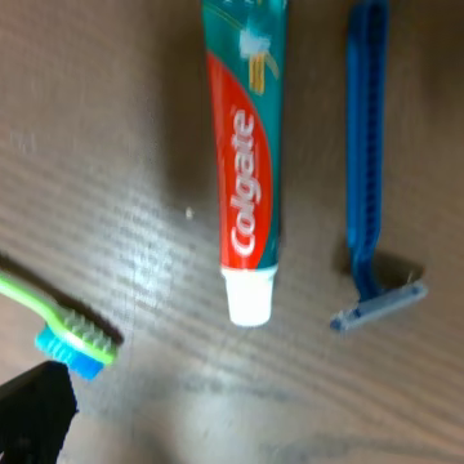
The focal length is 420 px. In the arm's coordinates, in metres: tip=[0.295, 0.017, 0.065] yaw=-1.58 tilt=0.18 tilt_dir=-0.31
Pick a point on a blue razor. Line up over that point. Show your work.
Blue razor: at (382, 302)
Going straight down, the gripper lands at: (253, 284)
Error right in the picture ≈ 0.049 m
Error up in the picture ≈ -0.011 m
Picture right, in the arm's axes = (cos(yaw), sin(yaw)) = (cos(-1.58), sin(-1.58)) = (-0.009, -1.000)
Picture up, in the arm's axes = (-sin(yaw), cos(yaw)) = (1.000, -0.009)
Move = error right * picture right + error up * picture up = 0.049 * (-0.009, -1.000) + (-0.011) * (1.000, -0.009) = (-0.011, -0.049) m
Target = tip + move = (0.295, 0.017) + (-0.011, -0.049) = (0.284, -0.032) m
Distance to move = sqrt((-0.011)^2 + (-0.049)^2) = 0.050 m
Lined up before the move (within 0.02 m)? 0.050 >= 0.02, so no
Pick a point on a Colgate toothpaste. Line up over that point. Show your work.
Colgate toothpaste: at (245, 23)
Going straight down, the gripper lands at: (253, 284)
Error right in the picture ≈ -0.003 m
Error up in the picture ≈ 0.085 m
Picture right, in the arm's axes = (cos(yaw), sin(yaw)) = (cos(-1.58), sin(-1.58)) = (-0.009, -1.000)
Picture up, in the arm's axes = (-sin(yaw), cos(yaw)) = (1.000, -0.009)
Move = error right * picture right + error up * picture up = -0.003 * (-0.009, -1.000) + 0.085 * (1.000, -0.009) = (0.085, 0.002) m
Target = tip + move = (0.295, 0.017) + (0.085, 0.002) = (0.380, 0.019) m
Distance to move = sqrt(0.085^2 + 0.002^2) = 0.085 m
Lined up before the move (within 0.02 m)? 0.085 >= 0.02, so no
